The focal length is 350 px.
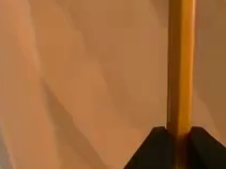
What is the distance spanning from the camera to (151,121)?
25.8 cm

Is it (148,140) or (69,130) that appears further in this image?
(69,130)

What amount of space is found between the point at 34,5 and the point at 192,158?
168mm

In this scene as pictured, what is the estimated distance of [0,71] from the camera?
0.241 metres

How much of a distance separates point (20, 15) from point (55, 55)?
0.033 meters

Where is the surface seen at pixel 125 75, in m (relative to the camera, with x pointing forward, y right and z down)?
(0.243, 0.010, -0.006)

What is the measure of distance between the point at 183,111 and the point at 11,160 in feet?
0.671

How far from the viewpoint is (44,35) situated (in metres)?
0.232

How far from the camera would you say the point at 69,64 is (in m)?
0.240

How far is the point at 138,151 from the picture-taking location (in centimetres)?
8.7

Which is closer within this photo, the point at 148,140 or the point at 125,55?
the point at 148,140

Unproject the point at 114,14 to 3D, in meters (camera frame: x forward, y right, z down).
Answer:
(0.226, 0.001, -0.046)

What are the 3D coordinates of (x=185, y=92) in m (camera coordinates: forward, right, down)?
(0.095, 0.020, 0.002)

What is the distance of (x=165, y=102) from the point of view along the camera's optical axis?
25.1 centimetres

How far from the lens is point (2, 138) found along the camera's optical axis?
262 millimetres

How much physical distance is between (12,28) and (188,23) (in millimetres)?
164

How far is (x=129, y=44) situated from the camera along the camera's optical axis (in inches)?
9.21

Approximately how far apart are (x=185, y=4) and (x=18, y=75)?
0.577 ft

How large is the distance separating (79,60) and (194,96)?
0.283 ft

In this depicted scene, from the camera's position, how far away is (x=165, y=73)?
24.3 cm
